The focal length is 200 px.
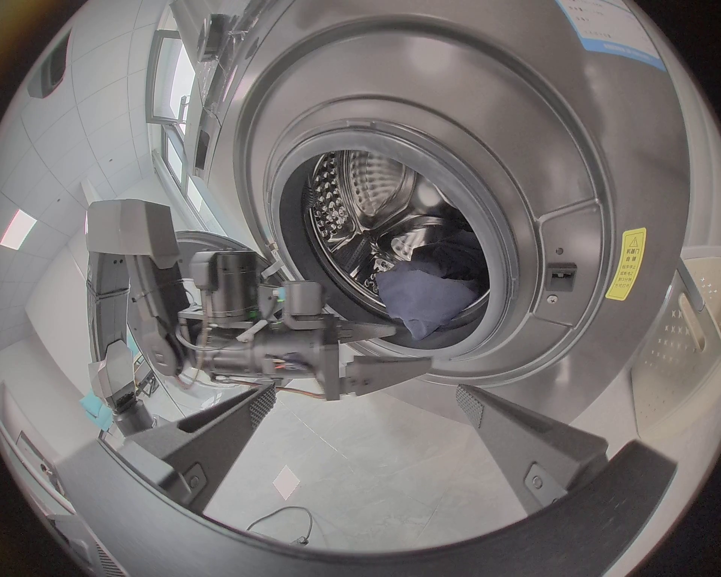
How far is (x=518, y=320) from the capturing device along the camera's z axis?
0.145 m

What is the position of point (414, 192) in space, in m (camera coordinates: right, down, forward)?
(0.119, -0.215, 0.402)

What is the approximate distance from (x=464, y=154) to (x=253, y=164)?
0.237 m

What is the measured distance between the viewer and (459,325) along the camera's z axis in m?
0.255

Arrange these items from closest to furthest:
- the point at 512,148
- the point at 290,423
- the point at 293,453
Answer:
the point at 512,148 < the point at 293,453 < the point at 290,423

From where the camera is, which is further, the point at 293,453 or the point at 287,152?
the point at 293,453

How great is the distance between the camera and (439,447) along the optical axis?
37.5 cm

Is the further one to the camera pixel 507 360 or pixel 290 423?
pixel 290 423

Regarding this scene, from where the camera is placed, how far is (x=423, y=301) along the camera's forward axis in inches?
10.43

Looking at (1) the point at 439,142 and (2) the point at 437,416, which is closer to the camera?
(1) the point at 439,142

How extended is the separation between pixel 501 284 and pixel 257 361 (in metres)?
0.213

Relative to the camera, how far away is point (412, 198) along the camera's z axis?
0.418 meters

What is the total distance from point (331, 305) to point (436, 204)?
315 mm

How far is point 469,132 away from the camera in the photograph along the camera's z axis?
0.083 m

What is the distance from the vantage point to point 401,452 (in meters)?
0.405

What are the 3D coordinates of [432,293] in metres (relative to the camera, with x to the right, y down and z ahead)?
(0.098, 0.008, 0.263)

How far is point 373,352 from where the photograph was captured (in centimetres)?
38.6

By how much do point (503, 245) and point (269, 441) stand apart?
0.882 metres

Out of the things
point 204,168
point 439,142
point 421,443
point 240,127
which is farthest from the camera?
point 421,443

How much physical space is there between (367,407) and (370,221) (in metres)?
0.568

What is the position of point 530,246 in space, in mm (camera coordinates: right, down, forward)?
(114, -28, 104)

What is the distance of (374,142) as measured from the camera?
11.4cm

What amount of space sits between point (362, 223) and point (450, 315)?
0.388 metres
